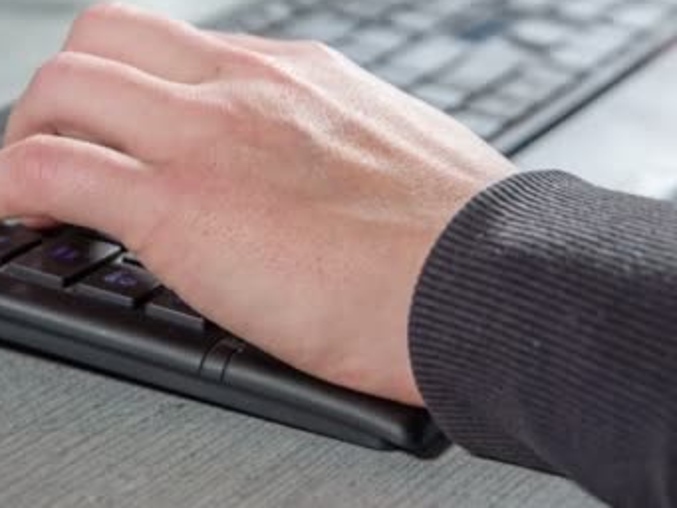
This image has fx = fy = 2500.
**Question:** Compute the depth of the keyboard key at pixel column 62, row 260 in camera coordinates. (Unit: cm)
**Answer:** approximately 43.8 cm

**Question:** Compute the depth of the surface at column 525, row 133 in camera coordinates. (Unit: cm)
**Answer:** approximately 50.7 cm

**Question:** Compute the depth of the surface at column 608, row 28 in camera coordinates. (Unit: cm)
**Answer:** approximately 58.0 cm

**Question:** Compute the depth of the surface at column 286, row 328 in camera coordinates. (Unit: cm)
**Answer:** approximately 40.9 cm

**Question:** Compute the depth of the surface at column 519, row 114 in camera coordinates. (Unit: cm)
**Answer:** approximately 51.6 cm

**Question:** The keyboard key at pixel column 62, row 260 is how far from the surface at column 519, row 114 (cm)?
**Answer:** approximately 12.5 cm

